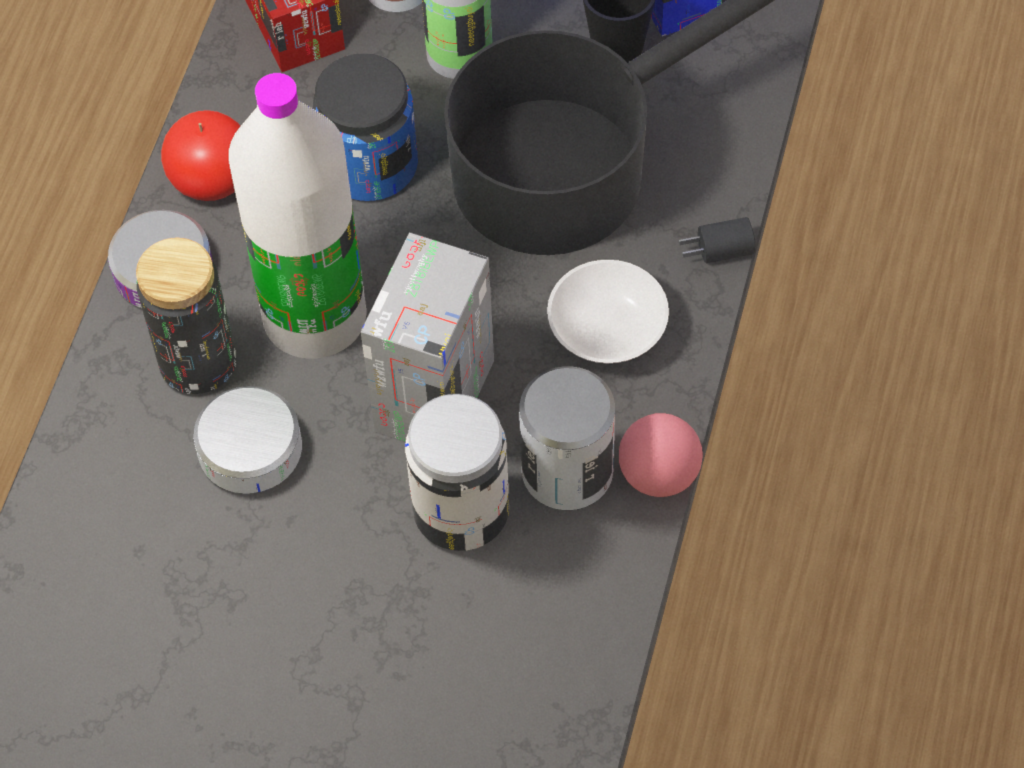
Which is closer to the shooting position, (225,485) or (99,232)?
(225,485)

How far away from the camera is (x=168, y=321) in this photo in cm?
190.9

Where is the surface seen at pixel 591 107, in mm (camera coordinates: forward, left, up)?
(2144, -70, 244)

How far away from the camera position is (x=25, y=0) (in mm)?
3395

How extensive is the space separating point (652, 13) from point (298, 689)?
714mm

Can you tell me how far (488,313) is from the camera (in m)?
1.95

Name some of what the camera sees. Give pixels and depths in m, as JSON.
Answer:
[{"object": "jar", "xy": [186, 315], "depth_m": 1.903}, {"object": "bowl", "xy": [608, 311], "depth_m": 2.040}]

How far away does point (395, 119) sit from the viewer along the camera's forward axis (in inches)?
79.75

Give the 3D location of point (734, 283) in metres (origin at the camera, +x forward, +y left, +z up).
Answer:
(2.056, -0.188, 0.085)

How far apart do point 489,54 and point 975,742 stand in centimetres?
115.5

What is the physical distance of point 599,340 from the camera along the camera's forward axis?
2.03 meters

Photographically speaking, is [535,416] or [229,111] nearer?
[535,416]

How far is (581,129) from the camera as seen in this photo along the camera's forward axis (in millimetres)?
2136

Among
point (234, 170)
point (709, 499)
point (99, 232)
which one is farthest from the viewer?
point (99, 232)

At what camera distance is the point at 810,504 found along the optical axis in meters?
2.97

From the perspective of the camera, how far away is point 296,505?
1959 mm

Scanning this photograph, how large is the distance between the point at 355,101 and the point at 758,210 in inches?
14.17

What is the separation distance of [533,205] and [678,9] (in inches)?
10.90
